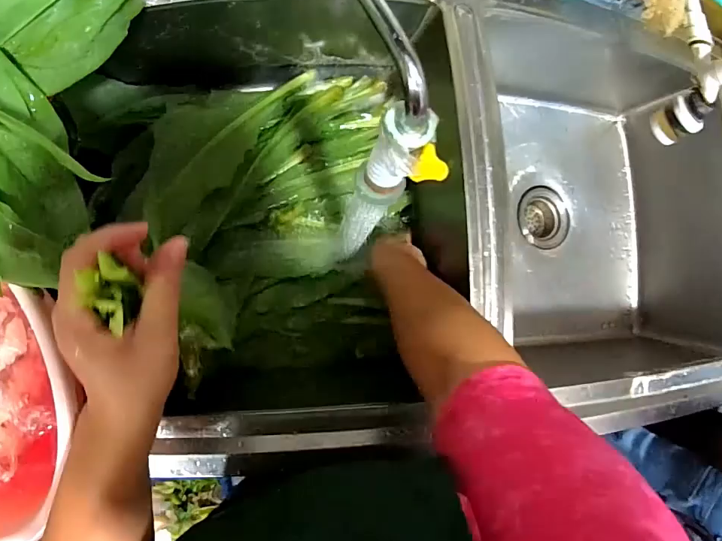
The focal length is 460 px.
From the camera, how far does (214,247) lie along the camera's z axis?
2.054 feet

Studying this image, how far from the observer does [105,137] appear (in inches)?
21.31

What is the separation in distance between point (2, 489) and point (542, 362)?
2.675 feet

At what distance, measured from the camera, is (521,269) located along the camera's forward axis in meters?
0.779

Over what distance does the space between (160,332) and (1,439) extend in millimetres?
265

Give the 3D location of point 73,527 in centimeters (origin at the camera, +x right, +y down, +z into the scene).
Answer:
(-18.1, 16.1, 21.9)

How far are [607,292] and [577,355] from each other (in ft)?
0.442

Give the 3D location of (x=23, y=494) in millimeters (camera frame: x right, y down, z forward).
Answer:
(-310, 201, 306)

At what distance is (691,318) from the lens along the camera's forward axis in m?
0.754

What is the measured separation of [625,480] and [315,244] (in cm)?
53.6

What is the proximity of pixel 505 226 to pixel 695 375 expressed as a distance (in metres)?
0.387

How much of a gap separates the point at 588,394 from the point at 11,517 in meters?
0.656

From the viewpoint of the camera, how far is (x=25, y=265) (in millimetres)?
249

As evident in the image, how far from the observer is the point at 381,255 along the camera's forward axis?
584 millimetres

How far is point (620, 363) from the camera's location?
2.629 ft

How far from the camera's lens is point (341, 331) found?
663mm

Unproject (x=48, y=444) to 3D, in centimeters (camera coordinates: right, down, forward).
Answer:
(-27.2, 14.7, 31.6)

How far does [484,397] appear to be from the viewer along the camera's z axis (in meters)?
0.290
